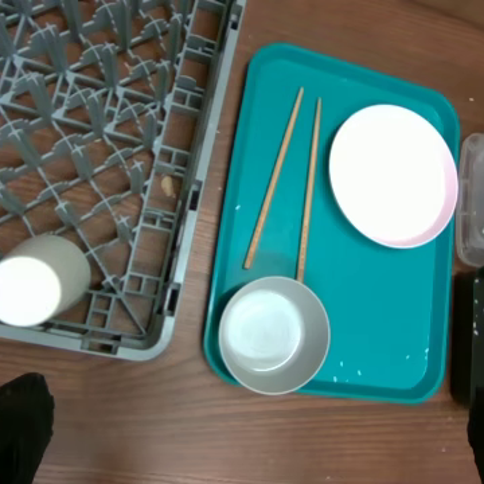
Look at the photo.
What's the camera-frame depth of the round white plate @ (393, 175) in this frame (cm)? Approx. 56.9 centimeters.
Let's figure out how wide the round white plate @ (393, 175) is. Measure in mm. Approx. 186 millimeters.
